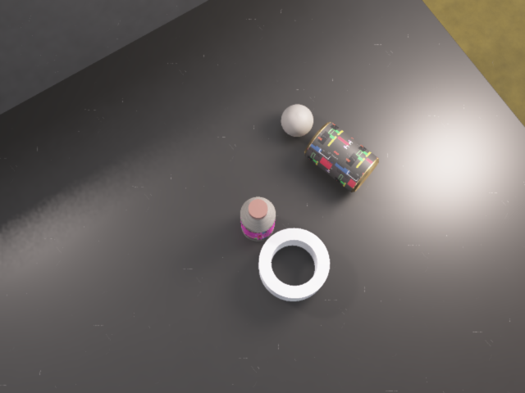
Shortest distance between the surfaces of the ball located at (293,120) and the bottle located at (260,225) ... 0.139 metres
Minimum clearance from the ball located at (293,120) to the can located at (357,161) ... 0.019 metres
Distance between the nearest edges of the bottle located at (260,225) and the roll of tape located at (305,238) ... 0.008 metres
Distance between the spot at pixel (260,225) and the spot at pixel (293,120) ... 0.205 metres
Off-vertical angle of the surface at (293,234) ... 90 degrees
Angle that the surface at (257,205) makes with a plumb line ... 90 degrees
